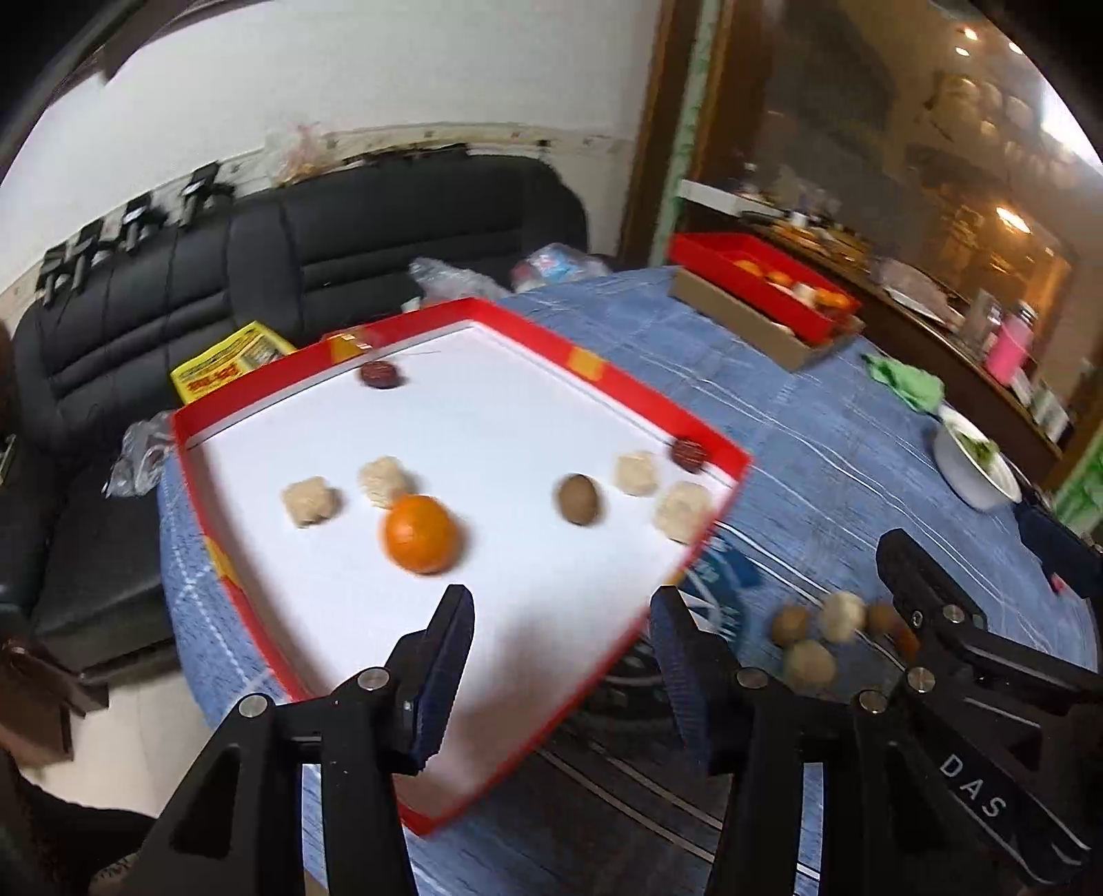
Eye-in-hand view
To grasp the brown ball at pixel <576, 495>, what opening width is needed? Around 2.1 centimetres, I'd say.
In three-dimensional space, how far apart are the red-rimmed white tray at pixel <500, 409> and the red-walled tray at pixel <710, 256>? roughly 37.6 centimetres
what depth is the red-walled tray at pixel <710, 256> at Looks like 45.0 centimetres.
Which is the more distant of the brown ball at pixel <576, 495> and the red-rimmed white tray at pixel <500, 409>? Farther: the red-rimmed white tray
